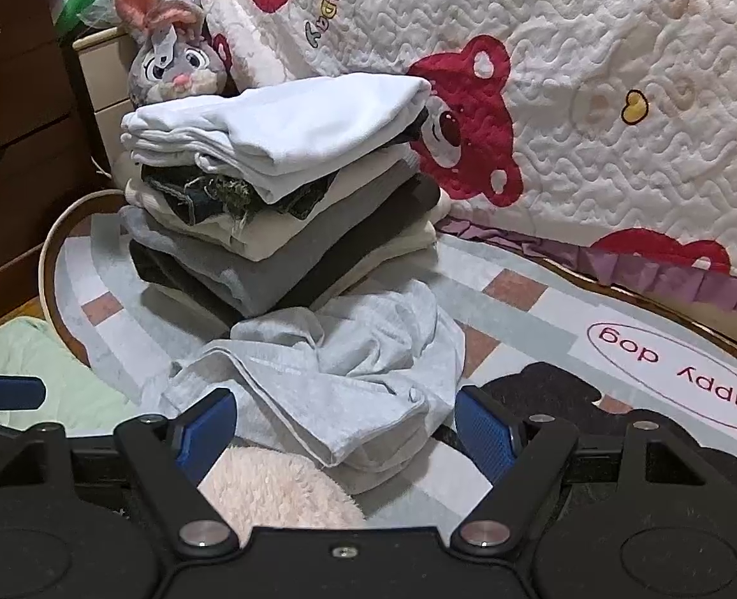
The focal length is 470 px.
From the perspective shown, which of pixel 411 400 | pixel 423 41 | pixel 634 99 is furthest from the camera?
pixel 423 41

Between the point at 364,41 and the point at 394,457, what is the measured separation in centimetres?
61.9

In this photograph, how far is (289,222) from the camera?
445mm

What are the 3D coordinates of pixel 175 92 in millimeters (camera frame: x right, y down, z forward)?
(-361, -389, 778)

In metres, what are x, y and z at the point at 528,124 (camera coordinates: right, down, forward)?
(0.208, -0.222, 0.554)

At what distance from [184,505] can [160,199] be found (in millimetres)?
496

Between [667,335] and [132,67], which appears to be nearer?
[667,335]

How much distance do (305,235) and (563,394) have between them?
31.8cm

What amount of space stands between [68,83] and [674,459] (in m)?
0.835

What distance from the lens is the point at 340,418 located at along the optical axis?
33.3cm

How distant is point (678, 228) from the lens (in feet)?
1.551

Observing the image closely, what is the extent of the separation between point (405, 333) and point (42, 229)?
2.085ft

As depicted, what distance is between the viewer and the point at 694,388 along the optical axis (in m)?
0.436

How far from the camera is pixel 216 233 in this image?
0.458 m

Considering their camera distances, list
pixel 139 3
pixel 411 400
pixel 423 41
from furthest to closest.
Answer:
pixel 139 3 → pixel 423 41 → pixel 411 400

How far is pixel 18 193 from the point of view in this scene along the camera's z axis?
1.984 feet

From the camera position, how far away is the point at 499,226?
2.205 ft

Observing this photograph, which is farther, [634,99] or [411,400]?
[634,99]

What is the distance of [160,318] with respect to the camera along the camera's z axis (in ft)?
1.951

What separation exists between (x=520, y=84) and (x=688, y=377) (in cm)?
40.6

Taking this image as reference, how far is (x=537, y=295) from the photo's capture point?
1.921ft

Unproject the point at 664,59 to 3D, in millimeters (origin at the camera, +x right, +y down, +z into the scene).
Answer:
(324, -255, 389)

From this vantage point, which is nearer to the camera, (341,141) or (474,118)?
(341,141)
